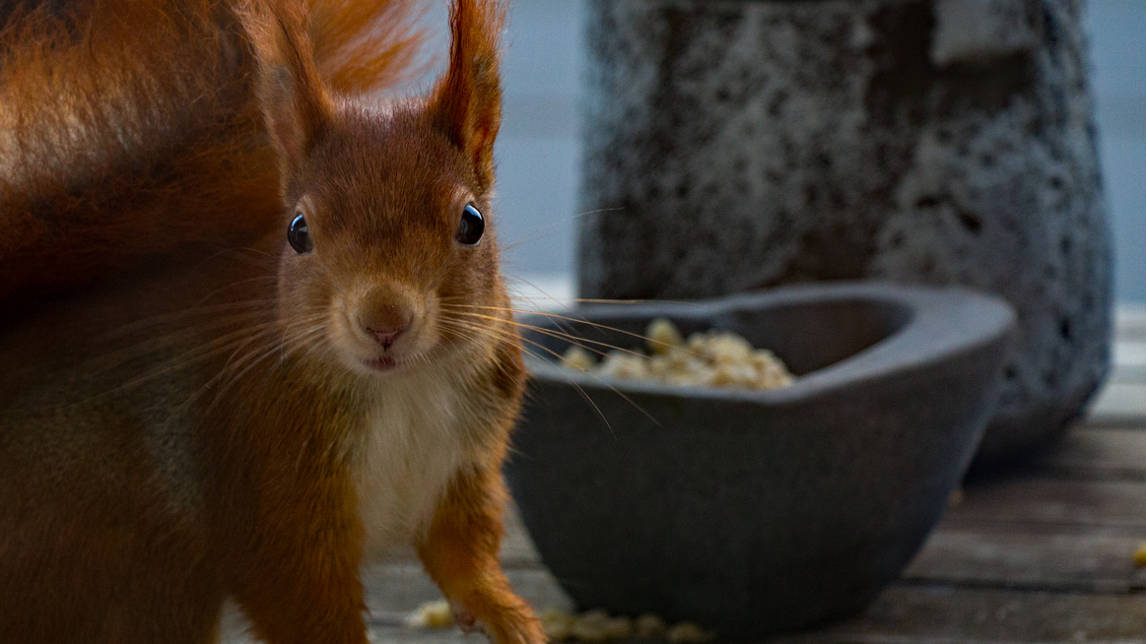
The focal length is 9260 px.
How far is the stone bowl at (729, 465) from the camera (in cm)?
154.7
